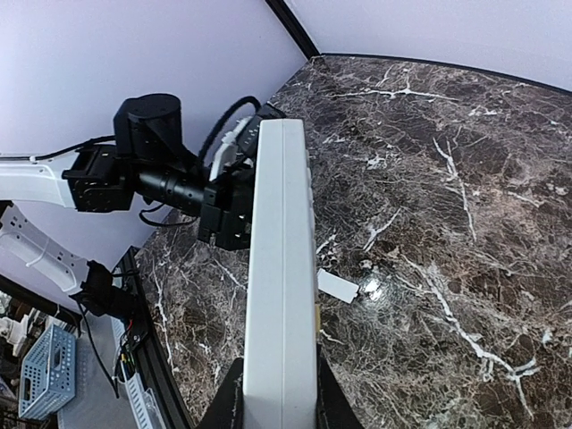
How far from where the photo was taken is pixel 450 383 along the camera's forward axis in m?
0.23

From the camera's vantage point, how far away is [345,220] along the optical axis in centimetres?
40.7

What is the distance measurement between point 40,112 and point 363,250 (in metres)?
0.69

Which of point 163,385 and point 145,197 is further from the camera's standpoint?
point 163,385

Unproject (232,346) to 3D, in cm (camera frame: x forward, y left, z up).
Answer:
(40.0, 6.2, -18.4)

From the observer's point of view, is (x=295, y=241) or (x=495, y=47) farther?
(x=495, y=47)

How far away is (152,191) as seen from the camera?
32.6 cm

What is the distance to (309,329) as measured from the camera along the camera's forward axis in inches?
3.11

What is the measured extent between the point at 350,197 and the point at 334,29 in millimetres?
464

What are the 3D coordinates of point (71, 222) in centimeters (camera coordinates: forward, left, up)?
(63.6, 50.7, -1.7)

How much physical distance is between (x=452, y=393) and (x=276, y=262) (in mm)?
261

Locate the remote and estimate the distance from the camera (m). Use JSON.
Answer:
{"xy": [280, 268], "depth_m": 0.090}

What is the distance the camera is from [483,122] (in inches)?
13.72

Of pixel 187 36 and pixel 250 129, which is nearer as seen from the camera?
pixel 250 129

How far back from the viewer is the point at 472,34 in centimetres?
36.8

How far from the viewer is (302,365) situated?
0.239 ft

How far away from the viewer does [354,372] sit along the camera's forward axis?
29.1 centimetres

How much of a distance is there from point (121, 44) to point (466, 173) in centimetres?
68.9
